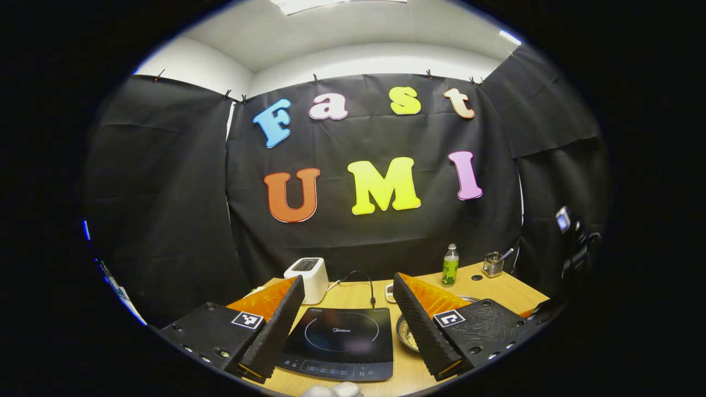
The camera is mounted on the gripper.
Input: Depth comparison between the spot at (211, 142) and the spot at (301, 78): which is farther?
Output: The spot at (301, 78)
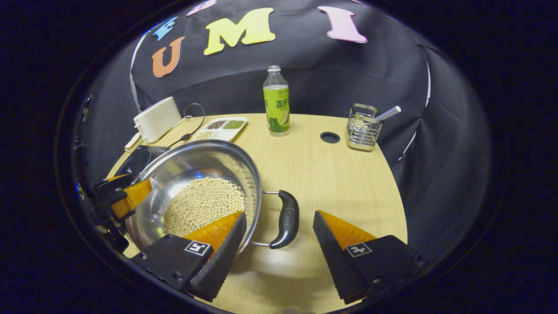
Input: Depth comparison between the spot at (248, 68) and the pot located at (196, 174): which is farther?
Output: The spot at (248, 68)
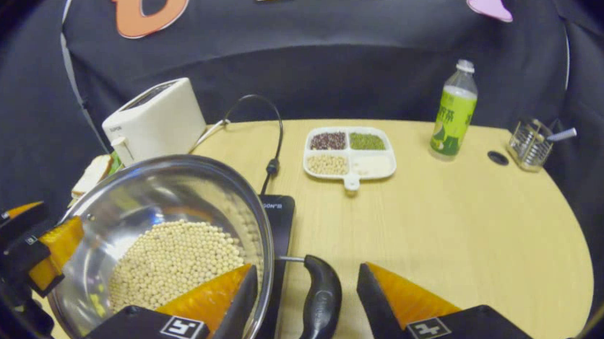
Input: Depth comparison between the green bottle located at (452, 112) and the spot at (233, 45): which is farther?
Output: The spot at (233, 45)
